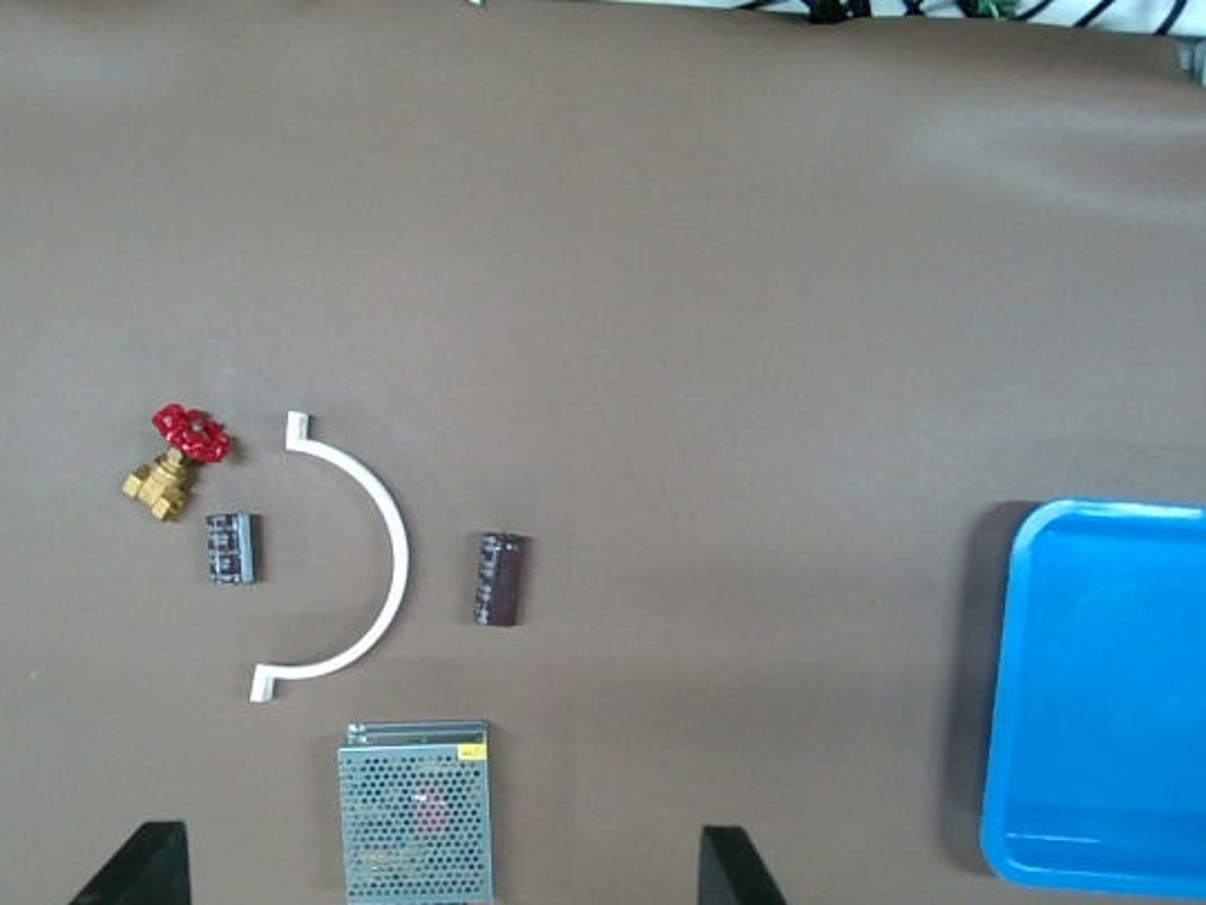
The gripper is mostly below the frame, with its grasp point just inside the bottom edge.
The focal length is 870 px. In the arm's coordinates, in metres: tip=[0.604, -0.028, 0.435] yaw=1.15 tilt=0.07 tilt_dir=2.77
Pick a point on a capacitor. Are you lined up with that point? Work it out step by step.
Capacitor: pixel (496, 582)
Spot straight below the gripper: (486, 627)
Error right in the image ≈ 0.007 m
Error up in the image ≈ 0.031 m
Image right, in the arm's axes = (cos(yaw), sin(yaw)) = (cos(1.15), sin(1.15)) = (0.408, 0.913)
Image up, in the arm's axes = (-sin(yaw), cos(yaw)) = (-0.913, 0.408)
Move = error right * image right + error up * image up = 0.007 * (0.408, 0.913) + 0.031 * (-0.913, 0.408) = (-0.025, 0.019) m
New position = tip + move = (0.604, -0.028) + (-0.025, 0.019) = (0.579, -0.009) m
Length of the move = sqrt((-0.025)^2 + 0.019^2) = 0.031 m
Lined up (within 0.02 m)? 0.031 >= 0.02, so no
